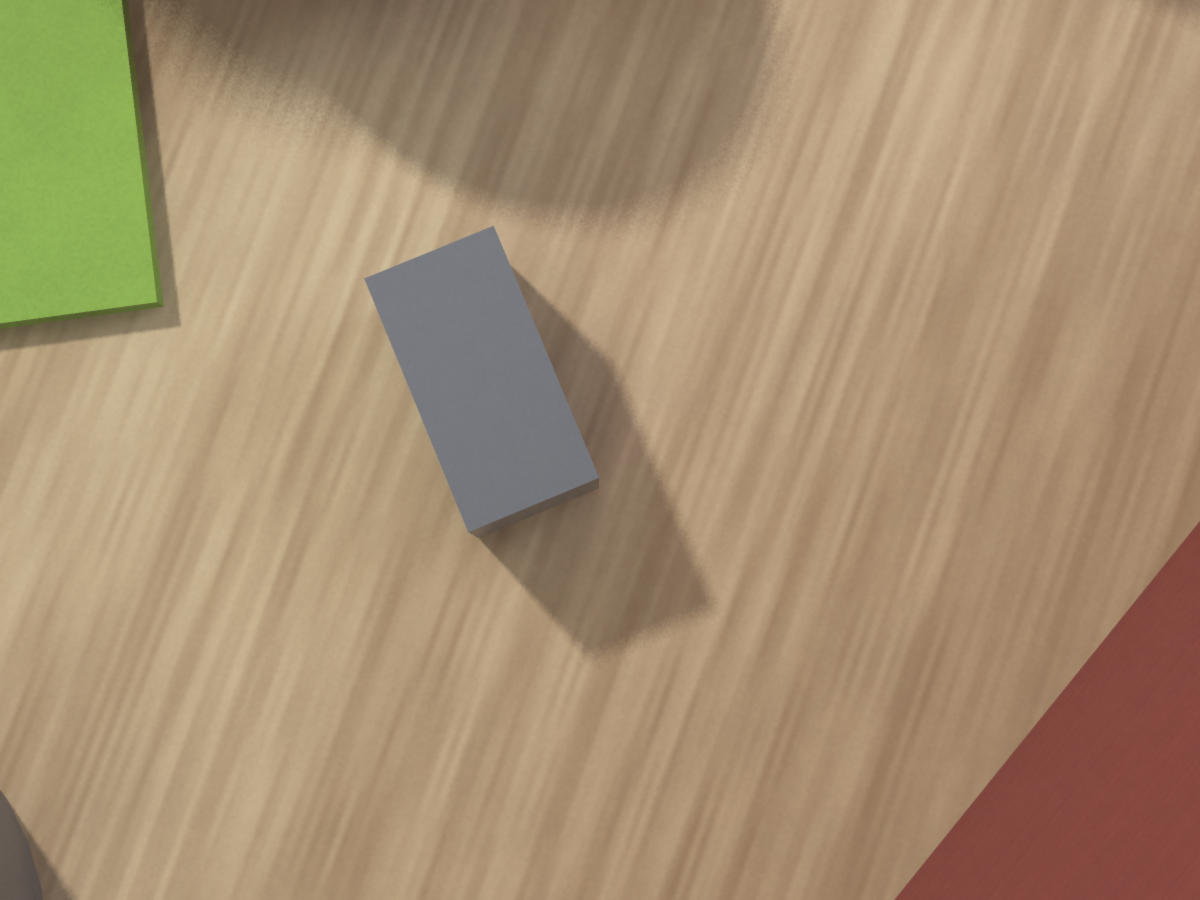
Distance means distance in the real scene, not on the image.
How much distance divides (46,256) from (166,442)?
3.5cm

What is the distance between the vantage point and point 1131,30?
29.2cm

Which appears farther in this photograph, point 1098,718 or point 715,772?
point 715,772

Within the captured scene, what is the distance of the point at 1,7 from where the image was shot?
0.943 ft

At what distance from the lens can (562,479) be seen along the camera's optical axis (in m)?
0.262

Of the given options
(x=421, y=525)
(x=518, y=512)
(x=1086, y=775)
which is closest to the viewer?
(x=1086, y=775)

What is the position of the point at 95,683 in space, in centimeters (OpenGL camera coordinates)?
(-8.0, -3.7, -28.2)

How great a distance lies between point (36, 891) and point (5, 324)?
0.090m

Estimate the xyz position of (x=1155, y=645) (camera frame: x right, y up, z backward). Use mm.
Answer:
(80, -28, -256)

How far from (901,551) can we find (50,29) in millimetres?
161

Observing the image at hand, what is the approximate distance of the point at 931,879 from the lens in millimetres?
269

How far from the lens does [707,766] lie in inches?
11.08

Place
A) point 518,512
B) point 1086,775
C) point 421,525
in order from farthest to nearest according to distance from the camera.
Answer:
point 421,525 → point 518,512 → point 1086,775

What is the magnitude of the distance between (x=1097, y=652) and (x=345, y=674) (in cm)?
12.0

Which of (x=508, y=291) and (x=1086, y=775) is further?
(x=508, y=291)

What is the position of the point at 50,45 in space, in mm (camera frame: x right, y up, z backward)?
(-89, 66, -287)

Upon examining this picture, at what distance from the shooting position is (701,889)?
0.917ft

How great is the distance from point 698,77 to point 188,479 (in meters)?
0.106

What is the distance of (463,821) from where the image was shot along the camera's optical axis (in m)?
0.280

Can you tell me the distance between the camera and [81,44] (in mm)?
287

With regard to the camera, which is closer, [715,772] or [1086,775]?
[1086,775]

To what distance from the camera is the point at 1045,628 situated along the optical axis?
0.930 ft
